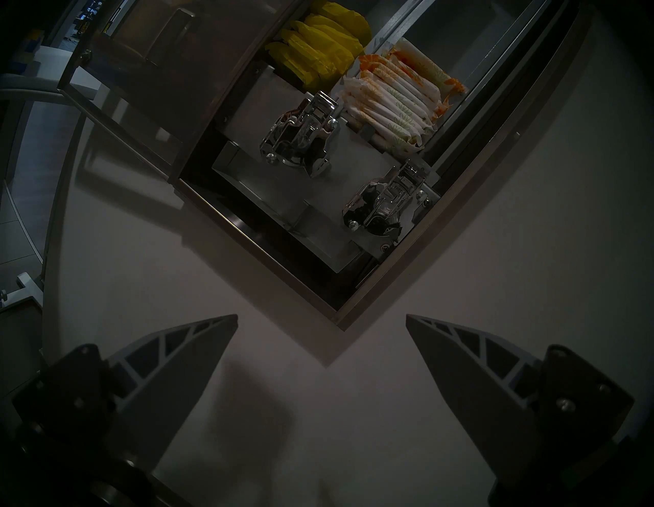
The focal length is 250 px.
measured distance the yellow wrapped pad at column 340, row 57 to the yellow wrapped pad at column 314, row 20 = 64 millimeters.
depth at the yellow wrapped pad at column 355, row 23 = 248 millimeters.
